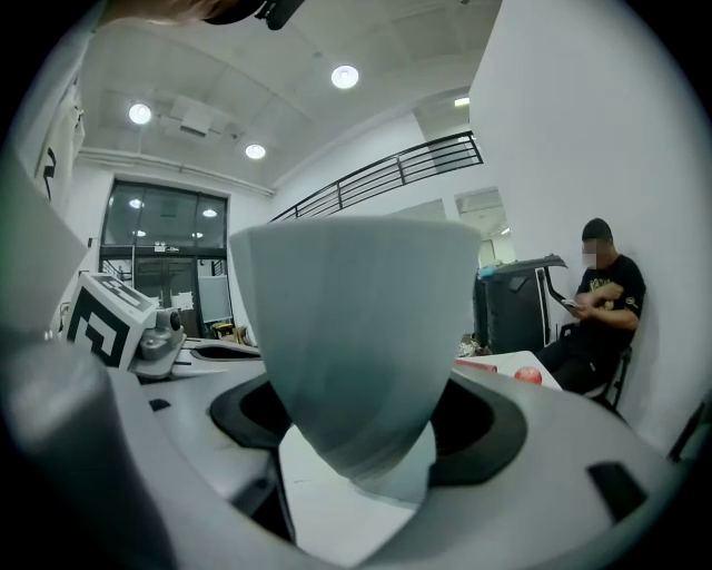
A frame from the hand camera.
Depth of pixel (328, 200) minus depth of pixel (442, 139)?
1.44 m
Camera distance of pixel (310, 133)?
3.99 m
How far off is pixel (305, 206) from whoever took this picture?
4.44 m
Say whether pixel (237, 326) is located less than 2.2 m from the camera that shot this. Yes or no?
no
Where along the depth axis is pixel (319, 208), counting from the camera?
4.19 m
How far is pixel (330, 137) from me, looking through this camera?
3.72 m
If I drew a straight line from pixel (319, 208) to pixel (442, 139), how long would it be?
3.29 m
